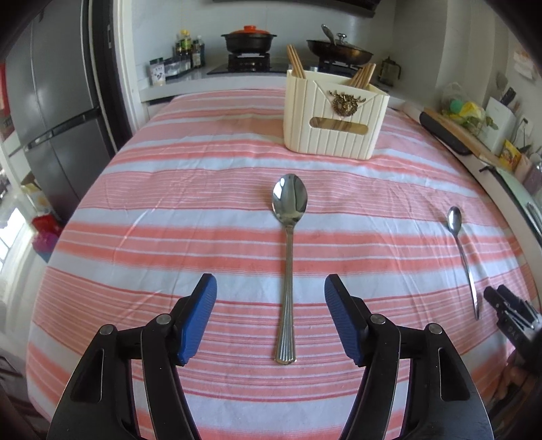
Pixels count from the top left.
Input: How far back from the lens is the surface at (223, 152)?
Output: 31.3 centimetres
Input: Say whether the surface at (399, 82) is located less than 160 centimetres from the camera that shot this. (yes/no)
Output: Yes
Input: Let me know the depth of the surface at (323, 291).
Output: 17.4 centimetres
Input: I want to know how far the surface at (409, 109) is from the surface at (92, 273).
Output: 97.8 centimetres
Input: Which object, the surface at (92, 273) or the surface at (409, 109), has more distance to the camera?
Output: The surface at (409, 109)
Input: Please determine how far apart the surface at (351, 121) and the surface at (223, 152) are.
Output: 20.6 centimetres
